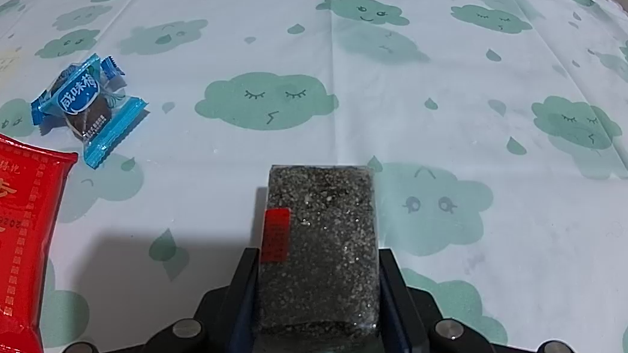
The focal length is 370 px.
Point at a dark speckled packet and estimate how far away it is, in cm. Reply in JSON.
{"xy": [320, 273], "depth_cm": 9.9}
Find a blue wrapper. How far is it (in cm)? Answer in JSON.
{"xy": [100, 114], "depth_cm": 15.6}
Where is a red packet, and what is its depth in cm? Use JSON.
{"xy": [3, 206], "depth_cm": 11.4}
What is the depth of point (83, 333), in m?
0.11
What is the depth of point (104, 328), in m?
0.11
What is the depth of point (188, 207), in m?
0.14
